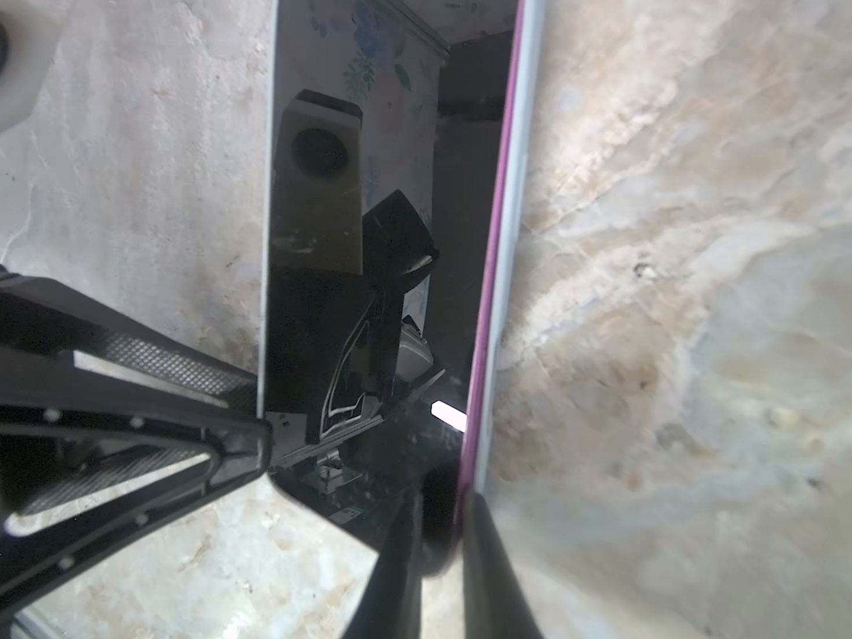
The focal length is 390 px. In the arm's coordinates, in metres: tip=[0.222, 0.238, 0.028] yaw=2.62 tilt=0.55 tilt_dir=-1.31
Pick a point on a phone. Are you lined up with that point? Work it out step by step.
Phone: at (408, 29)
Spot straight below the gripper: (440, 511)
Gap right in the picture ≈ -0.012 m
Gap up in the picture ≈ 0.114 m
Picture right, in the arm's axes = (cos(yaw), sin(yaw)) = (cos(2.62), sin(2.62)) = (-0.867, 0.498)
Picture up, in the arm's axes = (-sin(yaw), cos(yaw)) = (-0.498, -0.867)
Move = gap right * picture right + gap up * picture up = -0.012 * (-0.867, 0.498) + 0.114 * (-0.498, -0.867) = (-0.046, -0.105) m
Goal = tip + move = (0.222, 0.238) + (-0.046, -0.105) = (0.176, 0.133) m
Distance to move = sqrt((-0.046)^2 + (-0.105)^2) = 0.115 m
Lined up (within 0.02 m)? 0.115 >= 0.02, so no
